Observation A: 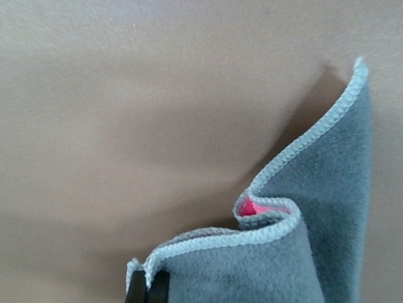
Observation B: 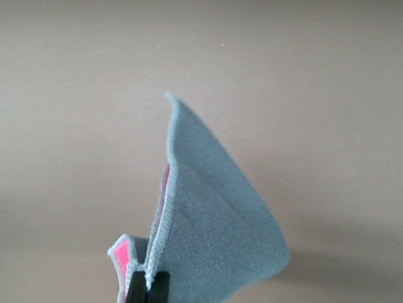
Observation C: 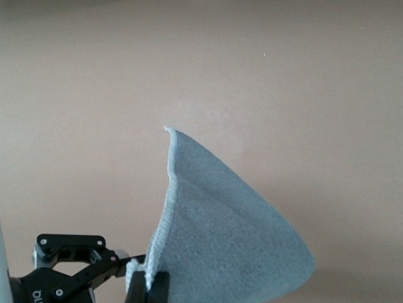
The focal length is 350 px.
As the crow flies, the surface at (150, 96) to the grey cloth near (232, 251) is 16.4 in.
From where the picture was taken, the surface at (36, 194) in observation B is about 22.1 in away.
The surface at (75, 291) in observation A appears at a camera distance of 7.4 in.
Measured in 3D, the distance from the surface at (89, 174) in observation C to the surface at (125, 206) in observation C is 3.3 in.
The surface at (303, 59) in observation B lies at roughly 19.3 in from the camera.
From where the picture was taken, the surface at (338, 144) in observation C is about 19.2 in away.
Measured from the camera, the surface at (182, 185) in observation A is 7.0 in away.
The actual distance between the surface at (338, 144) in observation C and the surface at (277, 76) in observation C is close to 5.0 in.
